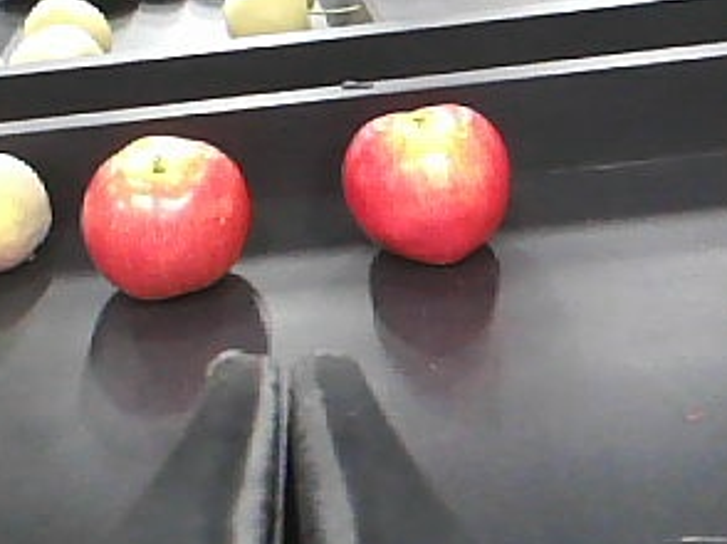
**Question:** teleop here, will the red apple at (169, 208) fit between the pads at 5 centimetres open? (Y/N)
**Answer:** N

